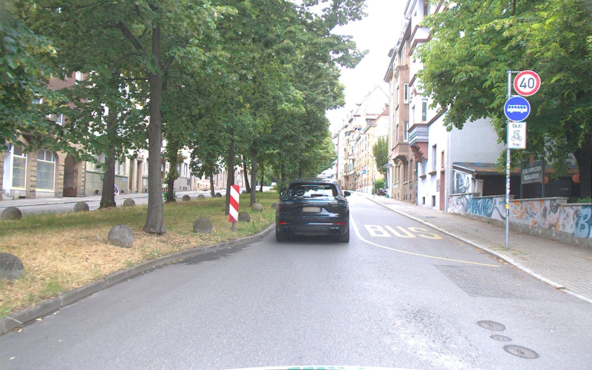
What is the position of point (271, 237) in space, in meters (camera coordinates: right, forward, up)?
(-0.84, 14.35, -1.53)

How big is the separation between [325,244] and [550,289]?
5848 mm

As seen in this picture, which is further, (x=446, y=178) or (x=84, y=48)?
(x=446, y=178)

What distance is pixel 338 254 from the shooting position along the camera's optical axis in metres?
11.0

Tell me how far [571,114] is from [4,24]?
44.1ft

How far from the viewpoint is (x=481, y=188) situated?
78.0 ft

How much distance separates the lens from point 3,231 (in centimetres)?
1058

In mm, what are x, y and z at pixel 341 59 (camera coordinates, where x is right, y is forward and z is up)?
(950, 11713, 2753)

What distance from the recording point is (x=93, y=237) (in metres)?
9.96

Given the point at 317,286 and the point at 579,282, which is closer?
the point at 317,286

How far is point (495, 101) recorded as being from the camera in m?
15.1

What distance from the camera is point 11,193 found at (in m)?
29.2

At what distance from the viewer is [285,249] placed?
38.6 ft

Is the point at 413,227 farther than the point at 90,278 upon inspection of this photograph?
Yes

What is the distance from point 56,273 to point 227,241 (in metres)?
5.47

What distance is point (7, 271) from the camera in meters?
6.13

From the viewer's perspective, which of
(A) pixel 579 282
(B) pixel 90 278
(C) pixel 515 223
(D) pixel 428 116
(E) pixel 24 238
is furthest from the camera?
(D) pixel 428 116

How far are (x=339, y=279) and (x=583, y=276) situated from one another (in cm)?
453

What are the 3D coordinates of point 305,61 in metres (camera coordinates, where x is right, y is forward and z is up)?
(0.11, 12.29, 2.83)

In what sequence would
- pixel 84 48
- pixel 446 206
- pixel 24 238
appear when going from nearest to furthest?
1. pixel 24 238
2. pixel 84 48
3. pixel 446 206

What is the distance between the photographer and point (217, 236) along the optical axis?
492 inches

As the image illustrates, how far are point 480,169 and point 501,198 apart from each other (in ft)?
18.7

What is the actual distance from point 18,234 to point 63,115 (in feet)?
8.29
